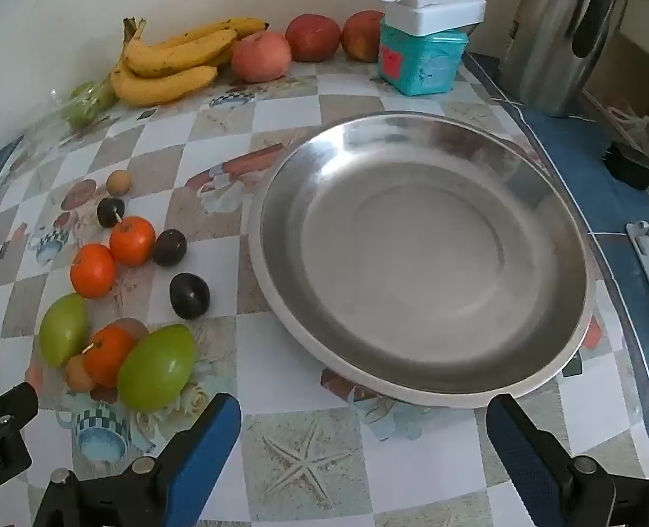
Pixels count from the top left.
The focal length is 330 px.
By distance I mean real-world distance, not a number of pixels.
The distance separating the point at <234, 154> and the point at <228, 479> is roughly 25.6 centimeters.
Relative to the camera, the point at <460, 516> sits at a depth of 12.8 centimeters.
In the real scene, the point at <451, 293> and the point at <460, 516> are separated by 14.1 centimeters, point to point.
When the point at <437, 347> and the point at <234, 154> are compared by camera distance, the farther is the point at <234, 154>.
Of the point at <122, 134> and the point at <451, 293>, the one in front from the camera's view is the point at <451, 293>.
